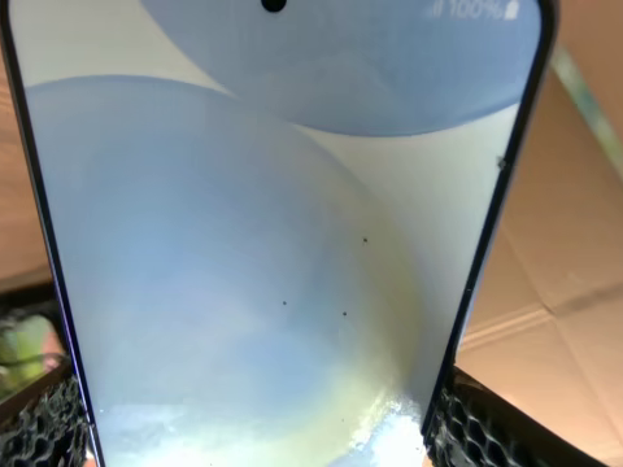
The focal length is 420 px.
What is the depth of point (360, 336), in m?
0.079
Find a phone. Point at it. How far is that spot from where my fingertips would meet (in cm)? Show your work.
Where the fingertips would meet: pixel (263, 383), depth ≈ 9.5 cm
Phone: pixel (266, 260), depth ≈ 7.2 cm
Ahead = object depth - fingertip depth = 7.2 - 9.5 = -2.3 cm
Right of the fingertips ≈ 0.1 cm
Down from the fingertips ≈ -2.9 cm
Total distance = √(ahead² + right² + down²) = √((-2.3)² + 0.1² + (-2.9)²) = 3.7 cm
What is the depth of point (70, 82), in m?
0.060
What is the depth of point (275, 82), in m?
0.060
